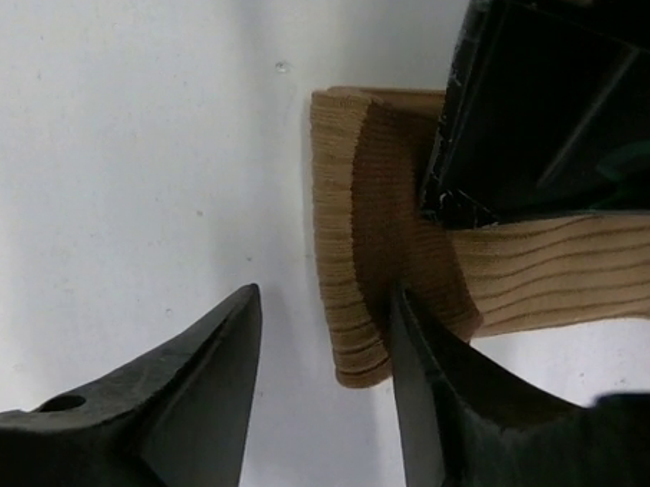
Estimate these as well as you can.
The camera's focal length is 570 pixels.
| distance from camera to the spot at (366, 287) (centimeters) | 15 |
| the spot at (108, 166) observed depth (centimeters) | 15 |
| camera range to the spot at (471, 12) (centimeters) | 8 |
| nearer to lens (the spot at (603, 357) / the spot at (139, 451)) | spot at (139, 451) |
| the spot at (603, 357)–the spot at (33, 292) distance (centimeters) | 18 |
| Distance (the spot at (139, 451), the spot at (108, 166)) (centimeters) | 10 |
